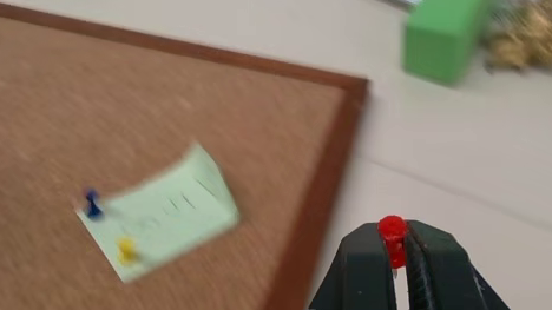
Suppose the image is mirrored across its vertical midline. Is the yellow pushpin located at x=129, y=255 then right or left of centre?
right
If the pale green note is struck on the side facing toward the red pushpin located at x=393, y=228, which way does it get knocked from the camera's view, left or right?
left
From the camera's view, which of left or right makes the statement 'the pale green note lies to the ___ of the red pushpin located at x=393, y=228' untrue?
right
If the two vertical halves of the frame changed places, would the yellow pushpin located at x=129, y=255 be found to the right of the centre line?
yes
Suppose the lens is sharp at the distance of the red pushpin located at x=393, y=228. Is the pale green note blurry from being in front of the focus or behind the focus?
behind the focus
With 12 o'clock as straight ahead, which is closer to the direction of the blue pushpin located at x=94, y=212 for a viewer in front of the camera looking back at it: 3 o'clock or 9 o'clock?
3 o'clock
